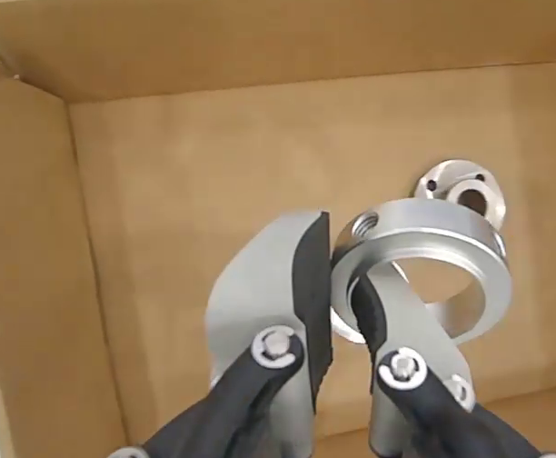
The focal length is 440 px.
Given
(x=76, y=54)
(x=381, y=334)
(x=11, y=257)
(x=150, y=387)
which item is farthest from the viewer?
(x=150, y=387)

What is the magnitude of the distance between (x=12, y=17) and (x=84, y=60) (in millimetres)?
32

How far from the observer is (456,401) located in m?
0.075

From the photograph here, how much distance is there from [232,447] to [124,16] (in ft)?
0.616

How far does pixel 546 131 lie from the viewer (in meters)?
0.248

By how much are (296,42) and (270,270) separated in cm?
15.7

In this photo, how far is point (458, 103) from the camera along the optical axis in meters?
0.249

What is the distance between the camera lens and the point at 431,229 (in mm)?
107

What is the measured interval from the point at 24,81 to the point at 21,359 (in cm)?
13.0

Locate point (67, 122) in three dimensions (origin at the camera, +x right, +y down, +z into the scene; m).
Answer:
(-0.108, -0.055, 0.241)

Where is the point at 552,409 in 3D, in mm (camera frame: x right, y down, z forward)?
(155, 102, 219)

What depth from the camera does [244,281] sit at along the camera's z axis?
10.1 cm

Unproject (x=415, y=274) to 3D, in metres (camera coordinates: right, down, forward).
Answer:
(0.079, 0.026, 0.243)

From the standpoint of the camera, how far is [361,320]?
0.386ft

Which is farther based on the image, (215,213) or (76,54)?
(215,213)

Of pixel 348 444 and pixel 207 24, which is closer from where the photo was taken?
pixel 207 24

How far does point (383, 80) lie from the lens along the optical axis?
24.9cm

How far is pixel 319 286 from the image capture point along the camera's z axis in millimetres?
112

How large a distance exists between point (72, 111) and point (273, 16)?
11.8 centimetres

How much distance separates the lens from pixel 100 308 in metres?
0.241

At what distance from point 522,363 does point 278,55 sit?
224 mm

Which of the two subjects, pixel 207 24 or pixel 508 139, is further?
pixel 508 139

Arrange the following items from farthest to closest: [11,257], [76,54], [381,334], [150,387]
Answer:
[150,387] → [76,54] → [11,257] → [381,334]
